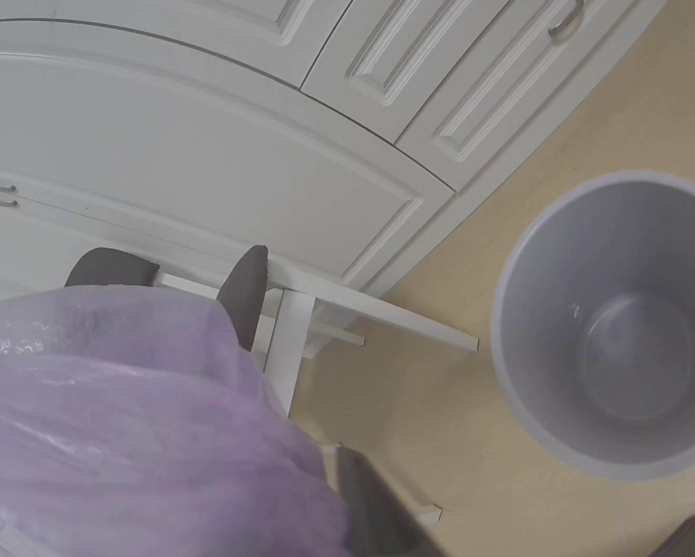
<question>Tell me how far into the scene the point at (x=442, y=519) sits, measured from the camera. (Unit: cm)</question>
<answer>The point at (x=442, y=519) sits about 38.2 cm away.</answer>
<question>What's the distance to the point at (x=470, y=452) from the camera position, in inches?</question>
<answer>I'd say 16.1 in.</answer>
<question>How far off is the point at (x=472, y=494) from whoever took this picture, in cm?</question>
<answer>Somewhere near 36.7 cm.</answer>
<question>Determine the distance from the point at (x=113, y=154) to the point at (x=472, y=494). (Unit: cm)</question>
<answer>About 89.4 cm apart.</answer>
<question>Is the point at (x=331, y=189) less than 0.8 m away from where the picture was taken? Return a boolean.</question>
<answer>true</answer>
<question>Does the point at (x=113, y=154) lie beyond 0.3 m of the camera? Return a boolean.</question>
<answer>true</answer>
